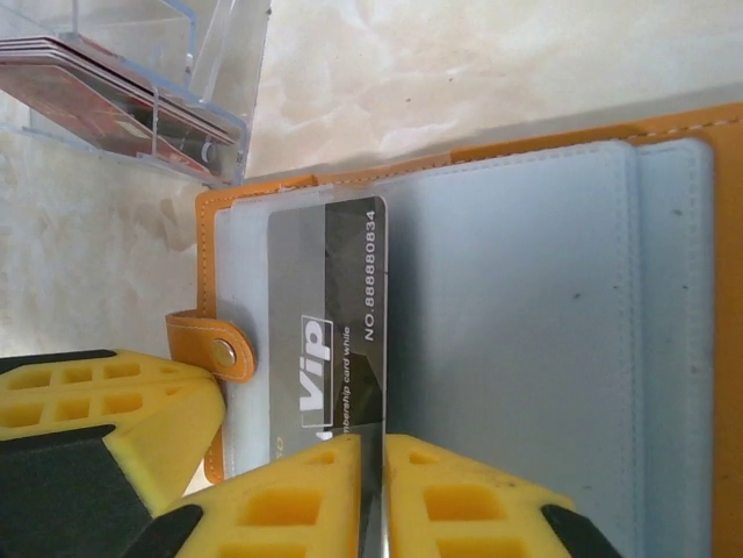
how far ahead along the gripper direction is the card holder at x=715, y=124
Answer: 0.9 cm
Where's the card holder at x=715, y=124 relative to the claw, left or right?
Answer: Right
wrist camera vertical offset from the gripper axis to the card holder at x=715, y=124
Answer: 6.4 cm up
